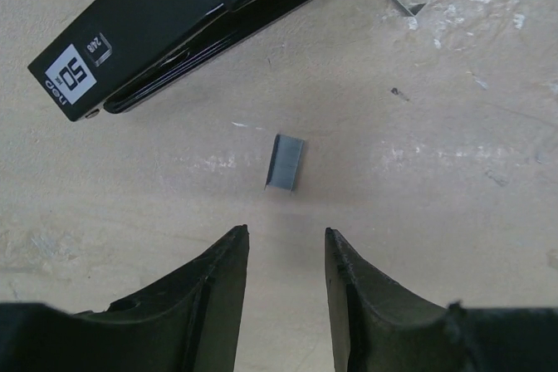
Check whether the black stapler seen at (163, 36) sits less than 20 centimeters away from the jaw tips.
Yes
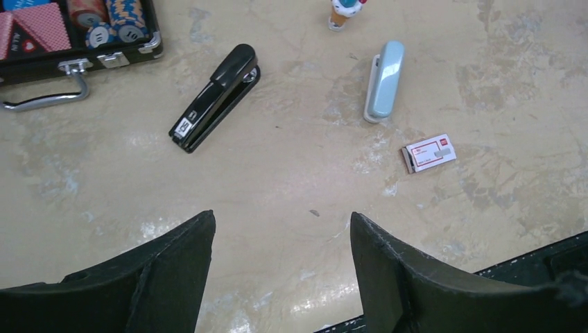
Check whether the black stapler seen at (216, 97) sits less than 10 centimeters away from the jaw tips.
No
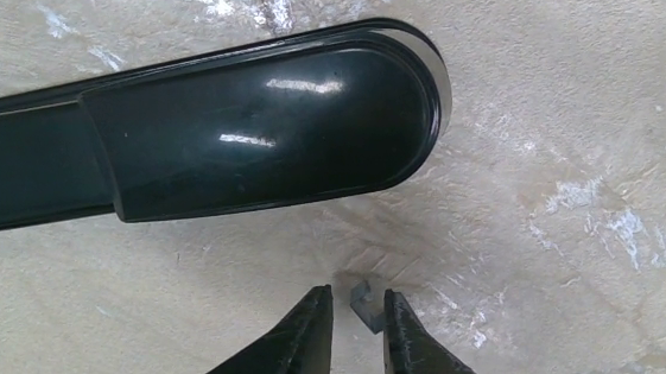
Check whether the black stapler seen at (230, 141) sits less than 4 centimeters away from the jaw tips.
No
